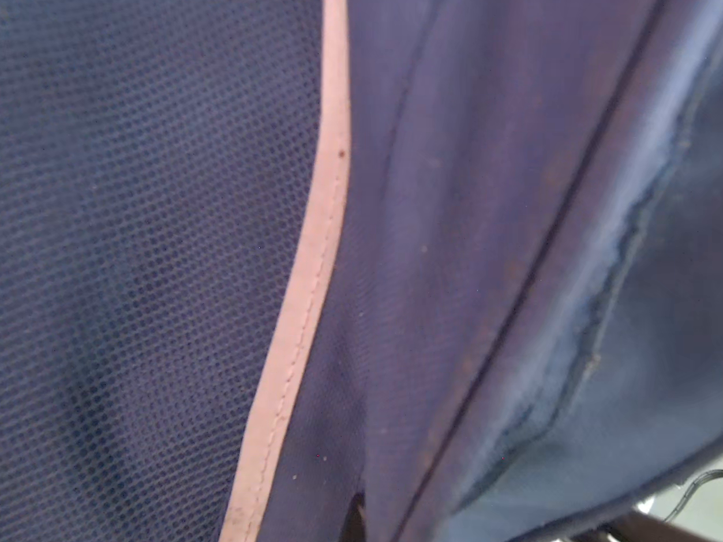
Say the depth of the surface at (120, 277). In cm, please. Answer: about 8.2 cm
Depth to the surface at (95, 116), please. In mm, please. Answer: about 80 mm
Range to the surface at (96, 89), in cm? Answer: about 8.0 cm
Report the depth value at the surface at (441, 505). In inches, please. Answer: about 2.7 in
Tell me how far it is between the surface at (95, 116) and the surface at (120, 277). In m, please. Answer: about 0.030 m
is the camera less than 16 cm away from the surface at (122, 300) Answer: yes
